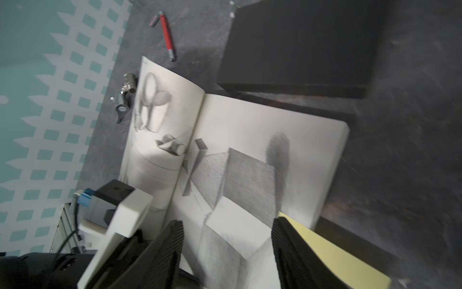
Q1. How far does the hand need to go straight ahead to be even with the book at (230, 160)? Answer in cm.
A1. Around 10.1 centimeters to go.

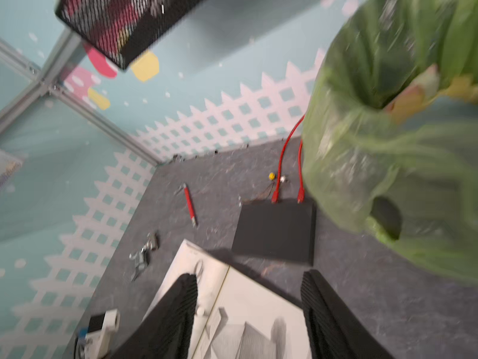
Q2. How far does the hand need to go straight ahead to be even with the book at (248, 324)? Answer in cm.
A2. Around 13.0 centimeters to go.

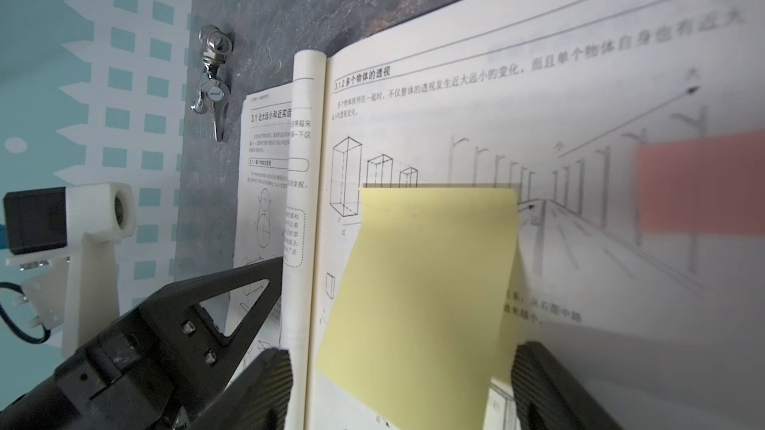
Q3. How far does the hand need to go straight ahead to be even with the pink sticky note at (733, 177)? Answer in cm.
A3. Around 0.5 centimeters to go.

